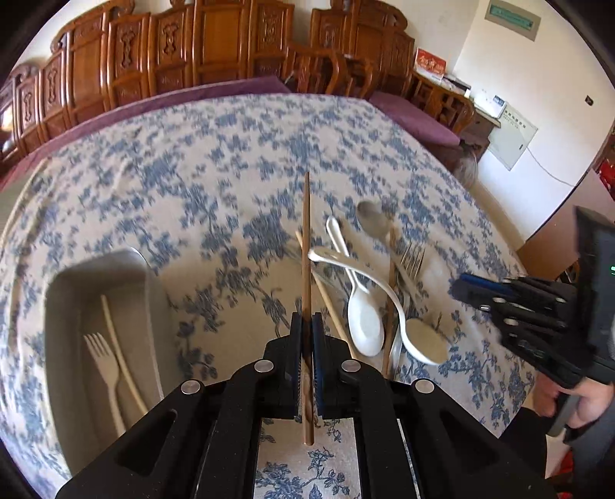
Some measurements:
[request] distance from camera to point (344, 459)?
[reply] about 14.1 centimetres
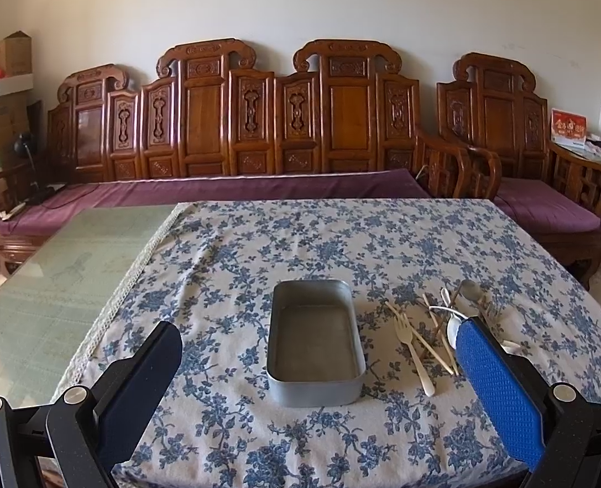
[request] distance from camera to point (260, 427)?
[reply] about 37.3 centimetres
